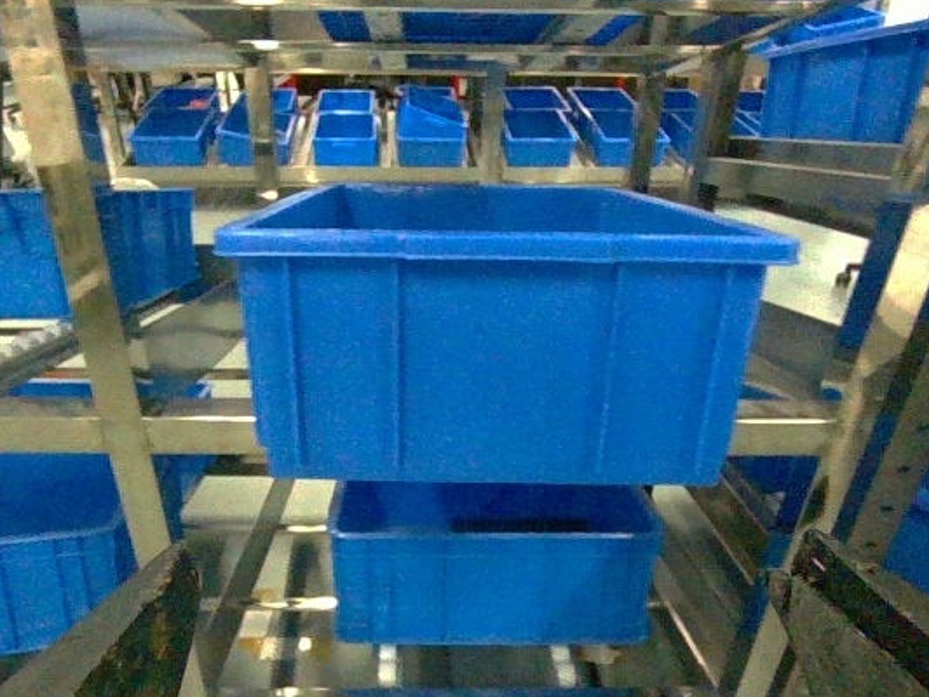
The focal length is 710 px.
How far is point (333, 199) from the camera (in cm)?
78.9
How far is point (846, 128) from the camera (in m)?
1.001
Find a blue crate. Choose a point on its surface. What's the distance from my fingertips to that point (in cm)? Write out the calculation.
Where the fingertips would meet: pixel (497, 567), depth: about 10.0 cm
Blue crate: pixel (408, 309), depth: about 43.2 cm
Ahead = object depth - fingertip depth = 43.2 - 10.0 = 33.2 cm
Right of the fingertips: about -2.6 cm
Down from the fingertips: about -8.3 cm
Straight-line distance = sqrt(ahead^2 + right^2 + down^2) = sqrt(33.2^2 + (-2.6)^2 + (-8.3)^2) = 34.3 cm
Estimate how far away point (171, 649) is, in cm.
9.0
